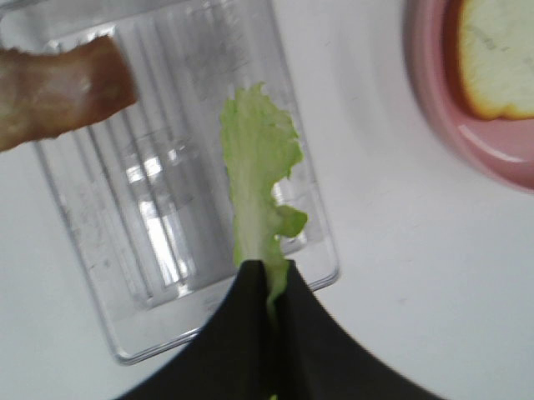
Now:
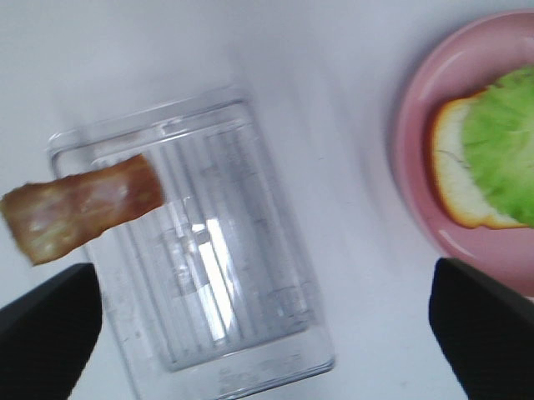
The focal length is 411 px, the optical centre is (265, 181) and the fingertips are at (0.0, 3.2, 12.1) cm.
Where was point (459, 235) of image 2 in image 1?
[481, 130]
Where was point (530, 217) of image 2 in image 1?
out of view
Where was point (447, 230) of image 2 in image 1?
[467, 125]
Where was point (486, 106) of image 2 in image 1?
out of view
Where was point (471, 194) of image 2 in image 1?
[493, 79]
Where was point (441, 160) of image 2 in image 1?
[467, 38]
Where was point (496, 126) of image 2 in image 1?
out of view
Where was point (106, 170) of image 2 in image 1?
[63, 56]
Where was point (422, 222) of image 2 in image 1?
[448, 119]
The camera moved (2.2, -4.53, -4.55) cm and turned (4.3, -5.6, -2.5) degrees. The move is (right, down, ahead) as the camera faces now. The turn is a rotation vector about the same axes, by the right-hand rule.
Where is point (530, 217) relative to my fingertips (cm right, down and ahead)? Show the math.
Match in image 1: out of view, so can't triangulate
Depth ~ 29.5 cm
Right of the camera ~ 18.8 cm
Down from the camera ~ 2.6 cm
From the fingertips = (right, down, depth) - fingertips = (18.8, 2.6, 29.5) - (0.0, 3.2, 12.1) = (18.8, -0.6, 17.4) cm
Is that point where the fingertips would close? no
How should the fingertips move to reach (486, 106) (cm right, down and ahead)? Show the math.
Match in image 1: out of view, so can't triangulate
Depth ~ 29.0 cm
Right of the camera ~ 15.4 cm
Down from the camera ~ -5.3 cm
From the fingertips = (right, down, depth) - fingertips = (15.4, -5.3, 29.0) - (0.0, 3.2, 12.1) = (15.4, -8.5, 16.9) cm
Is that point where the fingertips would close? no
